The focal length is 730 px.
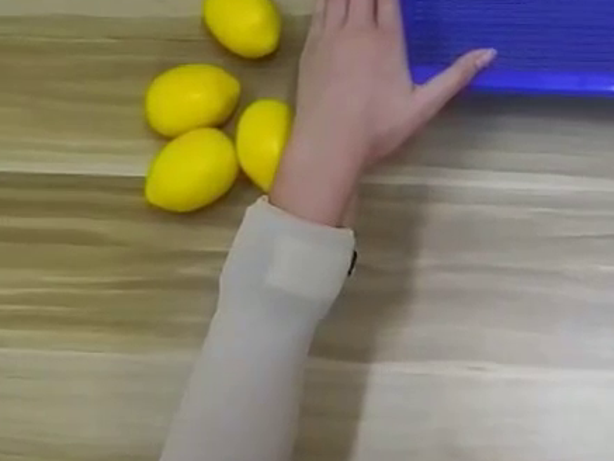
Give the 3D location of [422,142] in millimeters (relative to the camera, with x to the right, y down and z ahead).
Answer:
(92, -70, 582)

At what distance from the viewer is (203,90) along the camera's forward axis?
0.59 m

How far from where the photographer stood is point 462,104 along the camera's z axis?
1.892 feet

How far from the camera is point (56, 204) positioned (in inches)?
24.99

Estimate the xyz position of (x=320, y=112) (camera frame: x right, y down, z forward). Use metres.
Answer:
(0.008, -0.074, 0.456)

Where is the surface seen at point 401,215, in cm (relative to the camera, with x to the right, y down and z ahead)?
(7.4, -1.2, 57.6)

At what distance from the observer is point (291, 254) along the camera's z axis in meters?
0.44

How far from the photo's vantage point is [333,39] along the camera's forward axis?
48.1 cm

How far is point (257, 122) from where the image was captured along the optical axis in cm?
57.5

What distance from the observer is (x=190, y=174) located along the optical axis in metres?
0.57

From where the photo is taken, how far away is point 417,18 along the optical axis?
0.61 metres

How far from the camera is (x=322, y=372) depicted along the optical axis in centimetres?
57.3
